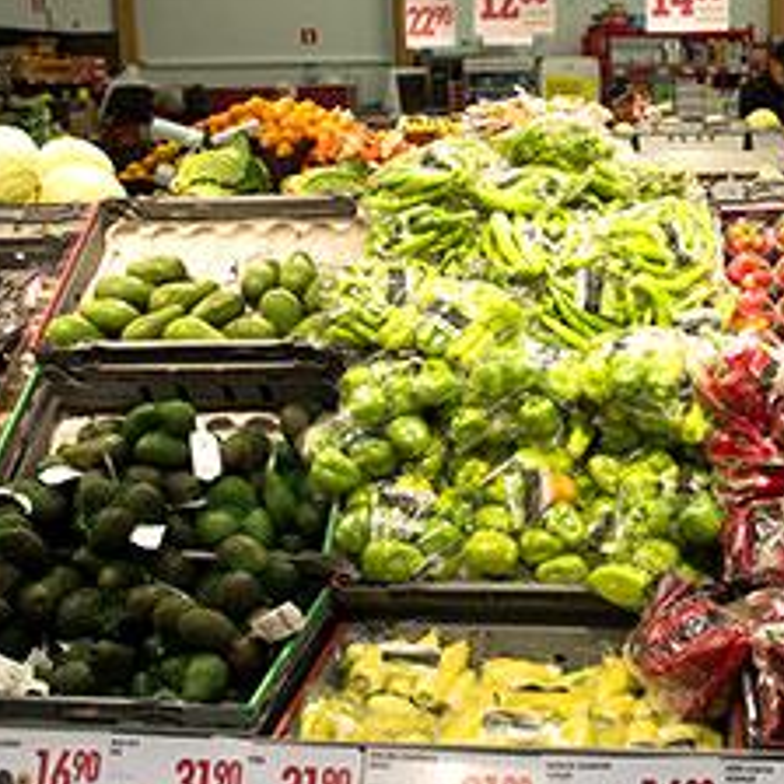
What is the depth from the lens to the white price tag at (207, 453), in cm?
248.8
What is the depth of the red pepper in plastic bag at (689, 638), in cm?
206.6
